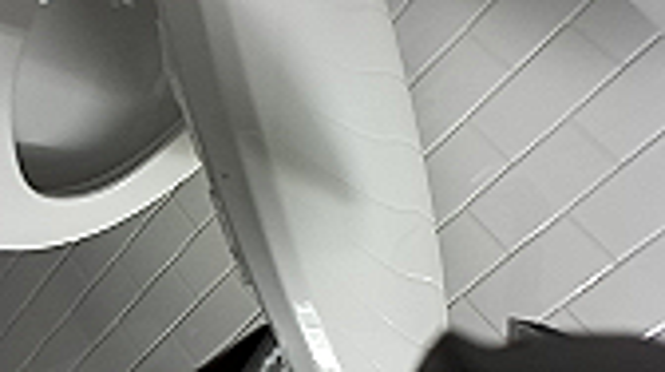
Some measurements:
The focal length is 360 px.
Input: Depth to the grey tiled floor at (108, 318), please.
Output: About 54.5 centimetres
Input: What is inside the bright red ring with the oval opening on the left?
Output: The ring is white, not red.
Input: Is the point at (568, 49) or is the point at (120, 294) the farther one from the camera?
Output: The point at (120, 294)
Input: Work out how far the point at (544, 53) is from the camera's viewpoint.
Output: About 40.6 centimetres
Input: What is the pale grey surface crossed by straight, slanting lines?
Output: It is a tiled surface.
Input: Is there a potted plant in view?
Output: No, there is no potted plant in view.
